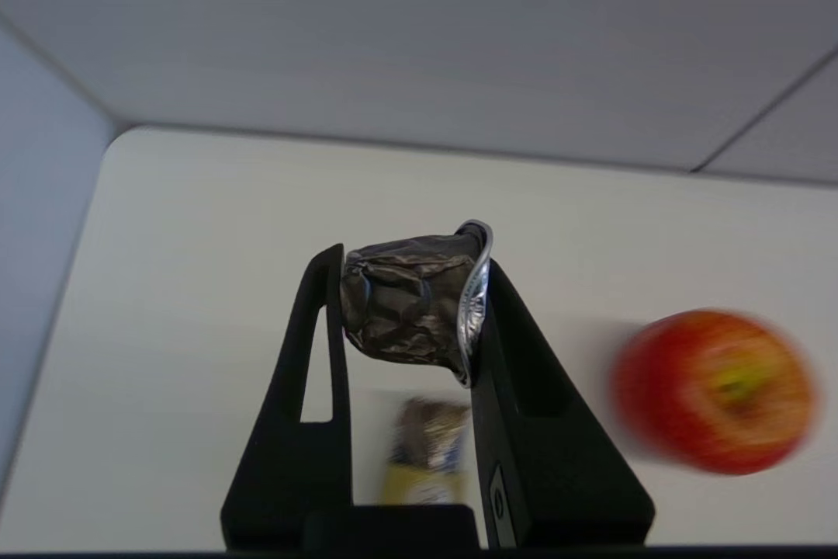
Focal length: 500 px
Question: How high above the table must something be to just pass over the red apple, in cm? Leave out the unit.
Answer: 7.4

